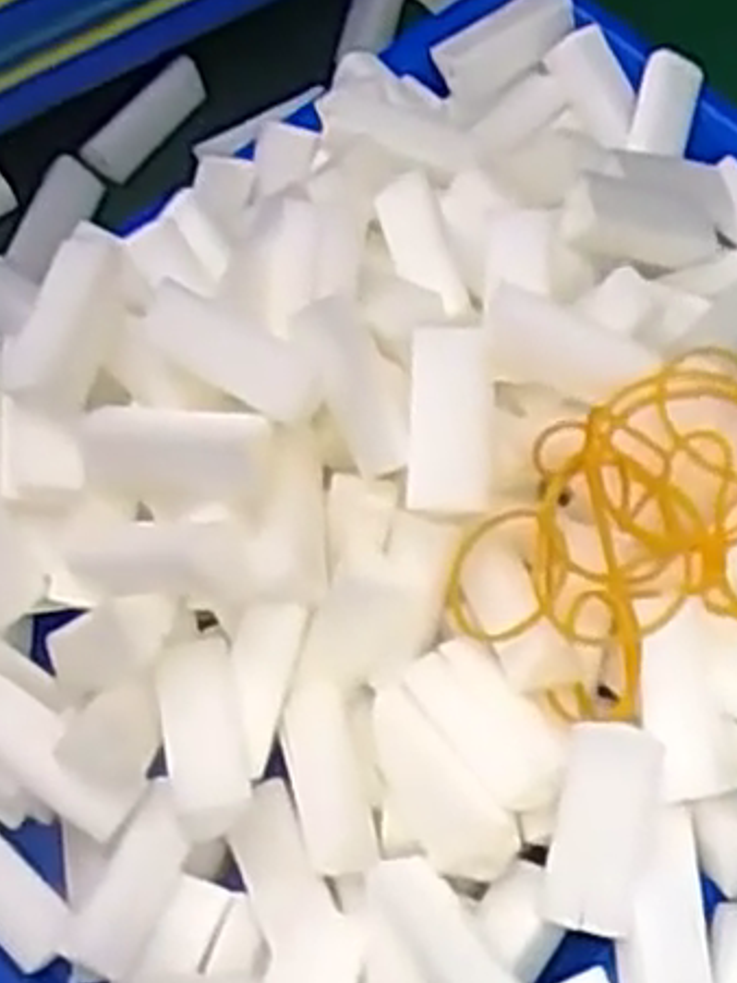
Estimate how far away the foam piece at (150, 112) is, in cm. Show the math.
Opposite edges: (93, 172), (199, 72)
Real size ~ 4.8 cm
Size in the image = sqrt((199 - 93)**2 + (172 - 72)**2) = 146 px
Focal length ~ 1450 px
Depth = focal length * real size / size in the image = 1450 * 4.8 / 146 = 47.7 cm
